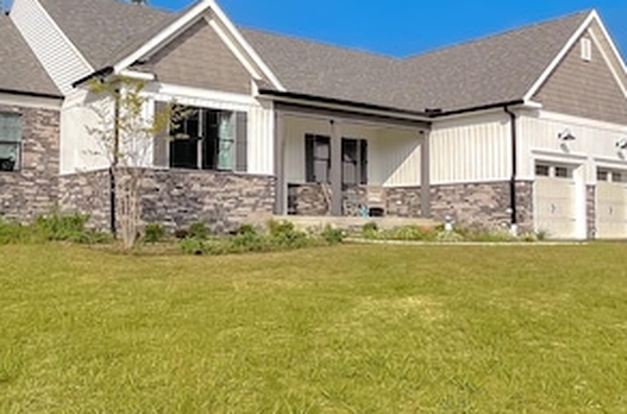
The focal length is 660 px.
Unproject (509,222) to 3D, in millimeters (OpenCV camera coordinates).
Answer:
(5778, 359, 20607)

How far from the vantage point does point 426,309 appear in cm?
741

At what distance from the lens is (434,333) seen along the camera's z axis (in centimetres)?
652

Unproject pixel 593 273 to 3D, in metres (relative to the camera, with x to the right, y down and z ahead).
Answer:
(4.28, 0.97, 10.90)

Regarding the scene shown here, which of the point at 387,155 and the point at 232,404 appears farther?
the point at 387,155

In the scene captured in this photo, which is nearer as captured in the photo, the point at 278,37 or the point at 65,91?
the point at 65,91

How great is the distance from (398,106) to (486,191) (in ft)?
12.7

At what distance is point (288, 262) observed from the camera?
35.8ft

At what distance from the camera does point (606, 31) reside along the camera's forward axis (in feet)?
77.6

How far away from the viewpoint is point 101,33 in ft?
59.5

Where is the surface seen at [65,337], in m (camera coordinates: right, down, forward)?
(-2.20, 1.14, 5.78)

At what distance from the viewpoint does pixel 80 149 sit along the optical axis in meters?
16.6

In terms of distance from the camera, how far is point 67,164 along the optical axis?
56.6ft

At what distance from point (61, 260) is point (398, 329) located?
6.14 meters

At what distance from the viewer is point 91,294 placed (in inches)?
302

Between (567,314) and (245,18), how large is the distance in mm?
24347

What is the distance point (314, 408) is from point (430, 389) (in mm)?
961

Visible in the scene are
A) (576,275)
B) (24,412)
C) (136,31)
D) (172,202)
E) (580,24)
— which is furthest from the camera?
(580,24)

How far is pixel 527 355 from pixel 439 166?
55.3ft

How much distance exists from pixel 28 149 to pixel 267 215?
6636mm

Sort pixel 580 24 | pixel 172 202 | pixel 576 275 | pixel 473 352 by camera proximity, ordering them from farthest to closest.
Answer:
pixel 580 24, pixel 172 202, pixel 576 275, pixel 473 352

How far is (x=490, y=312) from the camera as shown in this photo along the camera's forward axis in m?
7.47

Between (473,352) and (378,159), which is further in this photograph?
(378,159)
